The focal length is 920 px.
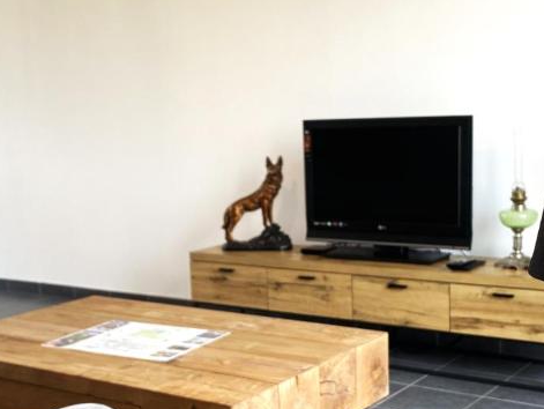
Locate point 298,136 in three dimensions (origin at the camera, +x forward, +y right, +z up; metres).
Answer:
(4.94, 0.14, 0.35)

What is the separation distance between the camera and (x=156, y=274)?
569 cm

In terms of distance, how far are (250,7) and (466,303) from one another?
209cm

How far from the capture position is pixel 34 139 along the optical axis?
242 inches

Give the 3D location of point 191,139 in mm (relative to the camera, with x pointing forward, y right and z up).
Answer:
(5388, -470, 374)

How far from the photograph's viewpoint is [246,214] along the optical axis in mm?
5151

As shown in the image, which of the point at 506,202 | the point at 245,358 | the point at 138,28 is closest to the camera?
the point at 245,358

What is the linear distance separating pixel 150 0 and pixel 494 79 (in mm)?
2188

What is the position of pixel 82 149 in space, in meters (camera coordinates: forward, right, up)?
(5.91, -1.21, 0.34)

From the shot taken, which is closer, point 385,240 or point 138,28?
point 385,240

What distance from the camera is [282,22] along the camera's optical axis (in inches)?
195

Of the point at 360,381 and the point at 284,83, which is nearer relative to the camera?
the point at 360,381

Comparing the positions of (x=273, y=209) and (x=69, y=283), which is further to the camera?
(x=69, y=283)

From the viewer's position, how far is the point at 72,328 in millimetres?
3245

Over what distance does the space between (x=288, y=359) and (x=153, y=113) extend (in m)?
3.09

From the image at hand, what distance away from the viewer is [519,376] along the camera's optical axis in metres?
4.04

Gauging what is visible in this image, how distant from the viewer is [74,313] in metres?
3.49

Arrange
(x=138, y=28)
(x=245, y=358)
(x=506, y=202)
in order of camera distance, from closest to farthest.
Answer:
(x=245, y=358) < (x=506, y=202) < (x=138, y=28)

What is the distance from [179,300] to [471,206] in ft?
6.88

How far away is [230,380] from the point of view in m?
2.54

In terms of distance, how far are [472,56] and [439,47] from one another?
0.18m

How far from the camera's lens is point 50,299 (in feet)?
20.2

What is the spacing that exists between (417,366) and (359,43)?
163cm
